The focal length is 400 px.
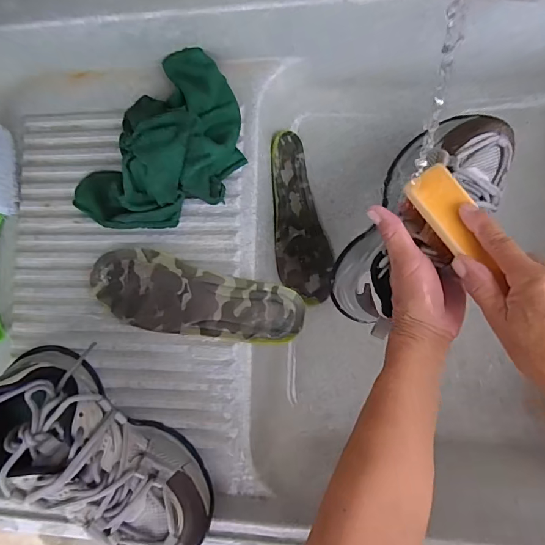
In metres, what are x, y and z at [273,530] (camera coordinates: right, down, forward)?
(0.001, 0.239, 0.375)

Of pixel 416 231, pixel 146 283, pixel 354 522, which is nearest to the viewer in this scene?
pixel 354 522

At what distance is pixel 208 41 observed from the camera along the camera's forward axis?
0.401 meters

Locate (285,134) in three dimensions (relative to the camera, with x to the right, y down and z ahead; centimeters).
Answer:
(1.6, -16.9, 49.4)

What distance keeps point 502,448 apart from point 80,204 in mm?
547

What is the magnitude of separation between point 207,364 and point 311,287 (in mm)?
194

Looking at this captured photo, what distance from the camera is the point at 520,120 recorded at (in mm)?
498

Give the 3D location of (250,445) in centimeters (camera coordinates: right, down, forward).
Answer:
(-2.2, 17.4, 40.9)

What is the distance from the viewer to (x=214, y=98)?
0.399 meters

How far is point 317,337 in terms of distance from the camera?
545 millimetres

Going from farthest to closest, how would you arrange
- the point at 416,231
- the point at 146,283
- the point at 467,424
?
the point at 467,424 > the point at 146,283 > the point at 416,231

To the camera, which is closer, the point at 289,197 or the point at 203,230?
the point at 203,230

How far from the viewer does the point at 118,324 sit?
424mm

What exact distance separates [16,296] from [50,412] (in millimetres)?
180

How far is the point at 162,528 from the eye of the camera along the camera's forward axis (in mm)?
341

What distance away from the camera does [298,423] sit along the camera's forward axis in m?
0.526

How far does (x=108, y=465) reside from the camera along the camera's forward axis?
335mm

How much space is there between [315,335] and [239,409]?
17.3 centimetres

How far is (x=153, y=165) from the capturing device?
374 millimetres

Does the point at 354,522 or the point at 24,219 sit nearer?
the point at 354,522

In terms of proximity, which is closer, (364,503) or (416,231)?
(364,503)

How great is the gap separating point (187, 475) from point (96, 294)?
0.201 meters

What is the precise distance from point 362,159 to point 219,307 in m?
0.281
